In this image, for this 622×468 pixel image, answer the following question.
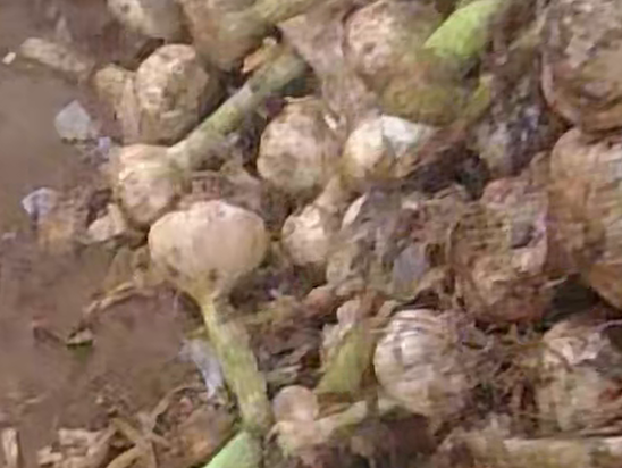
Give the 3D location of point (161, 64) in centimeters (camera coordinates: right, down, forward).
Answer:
(-7.5, -8.6, 45.2)

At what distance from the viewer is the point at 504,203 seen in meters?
0.330

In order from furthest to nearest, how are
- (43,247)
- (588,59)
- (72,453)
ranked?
(43,247) > (72,453) > (588,59)

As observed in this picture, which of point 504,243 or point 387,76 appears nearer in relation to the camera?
point 504,243

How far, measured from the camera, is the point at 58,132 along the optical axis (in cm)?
48.2

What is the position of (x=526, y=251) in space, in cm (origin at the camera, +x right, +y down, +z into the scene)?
(7.5, 0.6, 31.6)

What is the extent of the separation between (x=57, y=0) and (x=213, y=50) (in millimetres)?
117

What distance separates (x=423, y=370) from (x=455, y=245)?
1.93 inches

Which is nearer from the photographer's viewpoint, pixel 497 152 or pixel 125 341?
pixel 497 152

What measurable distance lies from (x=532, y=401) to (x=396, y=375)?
0.049 meters

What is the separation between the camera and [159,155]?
1.428ft

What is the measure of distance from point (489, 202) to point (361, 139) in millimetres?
72

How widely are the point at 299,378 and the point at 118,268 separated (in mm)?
110

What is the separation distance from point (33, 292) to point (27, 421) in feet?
0.216

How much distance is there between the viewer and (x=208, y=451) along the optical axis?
1.332 feet

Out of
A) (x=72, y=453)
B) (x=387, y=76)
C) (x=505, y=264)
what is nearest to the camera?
(x=505, y=264)

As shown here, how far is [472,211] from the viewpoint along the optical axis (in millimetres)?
335

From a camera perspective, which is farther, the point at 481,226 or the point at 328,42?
the point at 328,42

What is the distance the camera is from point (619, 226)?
270 mm

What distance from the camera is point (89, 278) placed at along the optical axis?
447mm

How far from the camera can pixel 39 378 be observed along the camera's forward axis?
1.405 ft

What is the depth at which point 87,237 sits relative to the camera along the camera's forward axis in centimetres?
45.7

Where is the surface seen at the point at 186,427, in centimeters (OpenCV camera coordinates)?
(-5.8, 9.0, 41.2)
